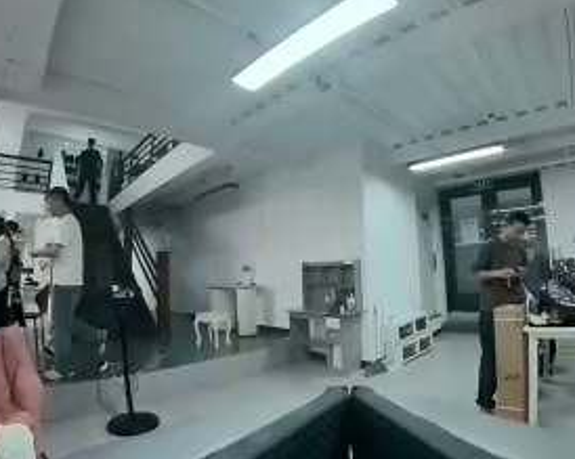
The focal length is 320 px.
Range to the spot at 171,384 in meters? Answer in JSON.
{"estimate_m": 2.94}

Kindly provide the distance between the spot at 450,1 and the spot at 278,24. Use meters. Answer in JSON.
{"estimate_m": 1.18}

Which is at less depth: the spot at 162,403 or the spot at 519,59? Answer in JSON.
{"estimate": "spot at 519,59"}

